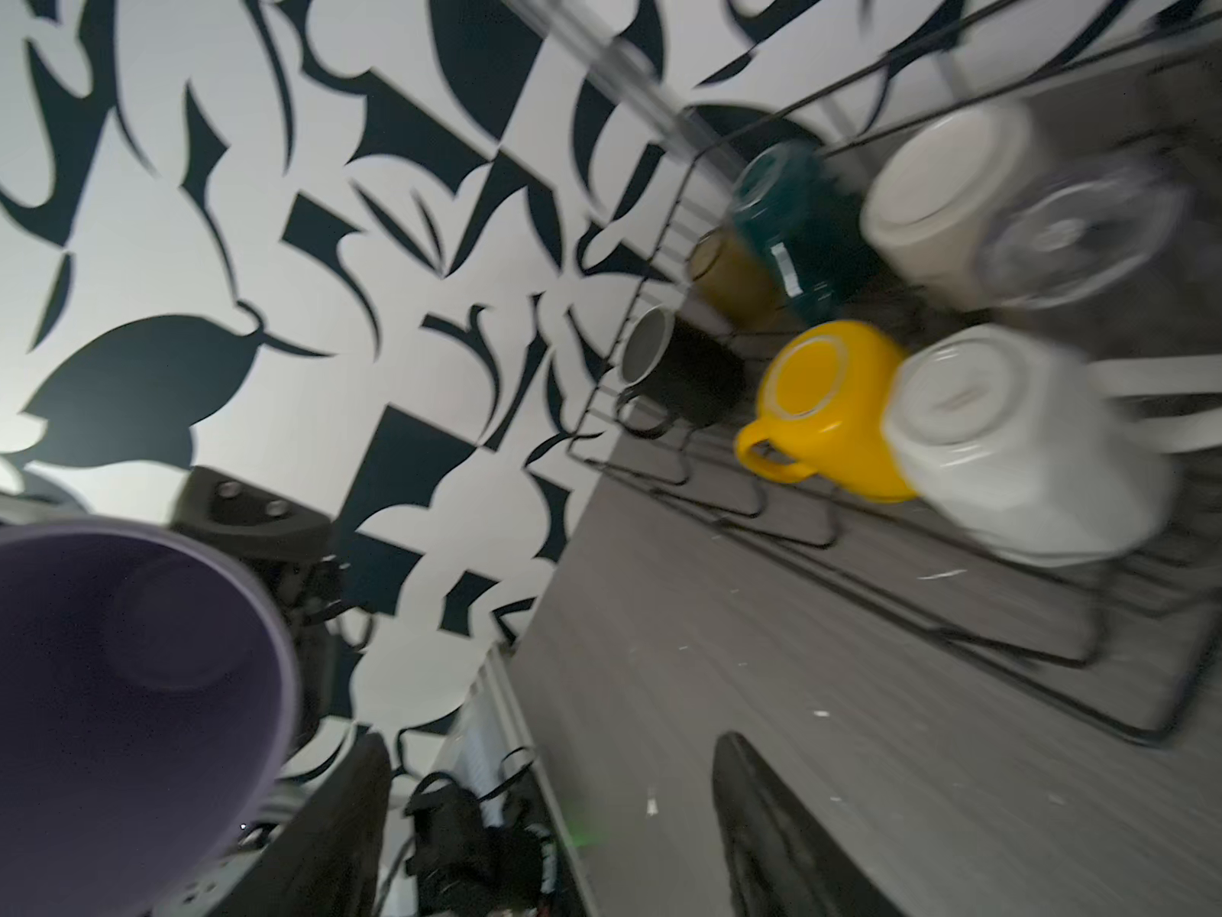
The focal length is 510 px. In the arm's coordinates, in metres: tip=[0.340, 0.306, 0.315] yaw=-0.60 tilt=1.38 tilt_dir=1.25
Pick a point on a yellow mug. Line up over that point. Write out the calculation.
Yellow mug: pixel (831, 404)
Going straight down, the gripper lands at: (1142, 901)
Error right in the picture ~ 0.022 m (as if seen from straight overhead; perspective puts the point's pixel left of the landing spot)
Error up in the picture ~ 0.184 m
Picture right, in the arm's axes = (cos(yaw), sin(yaw)) = (cos(-0.60), sin(-0.60)) = (0.825, -0.565)
Picture up, in the arm's axes = (-sin(yaw), cos(yaw)) = (0.565, 0.825)
Move = error right * picture right + error up * picture up = 0.022 * (0.825, -0.565) + 0.184 * (0.565, 0.825) = (0.122, 0.139) m
Target = tip + move = (0.340, 0.306) + (0.122, 0.139) = (0.462, 0.445) m
Distance to move = sqrt(0.122**2 + 0.139**2) = 0.185 m
Already lined up (within 0.02 m)? 0.185 >= 0.02, so no
